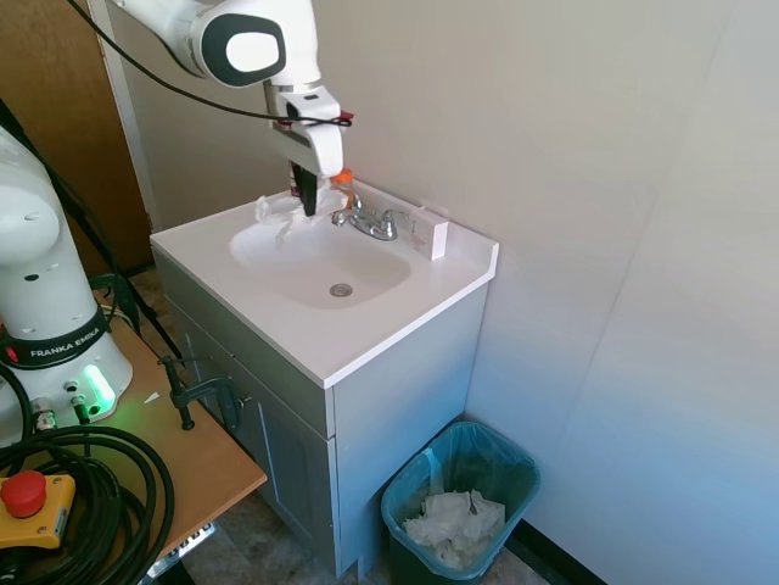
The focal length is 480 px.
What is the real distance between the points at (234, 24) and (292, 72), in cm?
10.3
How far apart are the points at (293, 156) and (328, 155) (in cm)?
9.6
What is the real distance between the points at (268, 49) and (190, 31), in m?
0.102
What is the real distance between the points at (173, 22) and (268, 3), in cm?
14.3
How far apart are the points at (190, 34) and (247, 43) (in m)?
0.080
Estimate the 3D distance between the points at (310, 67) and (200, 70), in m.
0.151
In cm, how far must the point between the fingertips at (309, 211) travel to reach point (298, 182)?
5.6
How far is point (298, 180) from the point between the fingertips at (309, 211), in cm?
5.8
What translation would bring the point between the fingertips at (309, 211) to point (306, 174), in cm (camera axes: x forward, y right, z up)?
-6.0, 0.4, 4.9
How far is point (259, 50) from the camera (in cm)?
61.7
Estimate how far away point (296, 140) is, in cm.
74.0
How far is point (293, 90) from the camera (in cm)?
68.6
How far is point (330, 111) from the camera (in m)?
0.682
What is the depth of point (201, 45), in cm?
59.8
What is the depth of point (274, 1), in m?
0.622
